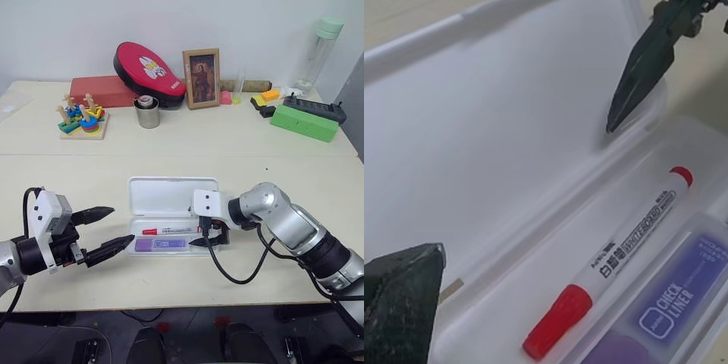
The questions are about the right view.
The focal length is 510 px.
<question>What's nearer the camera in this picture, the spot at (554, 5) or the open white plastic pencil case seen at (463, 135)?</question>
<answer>The open white plastic pencil case seen at (463, 135)</answer>
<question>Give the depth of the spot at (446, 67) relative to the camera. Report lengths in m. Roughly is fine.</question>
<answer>Around 0.20 m</answer>
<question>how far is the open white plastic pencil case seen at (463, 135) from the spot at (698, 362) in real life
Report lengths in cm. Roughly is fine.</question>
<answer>Around 13 cm</answer>
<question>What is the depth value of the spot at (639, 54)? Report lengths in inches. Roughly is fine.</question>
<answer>Around 10 in</answer>
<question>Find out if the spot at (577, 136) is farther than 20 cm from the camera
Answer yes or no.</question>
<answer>Yes</answer>
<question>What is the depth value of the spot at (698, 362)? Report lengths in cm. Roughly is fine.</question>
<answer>Around 19 cm</answer>
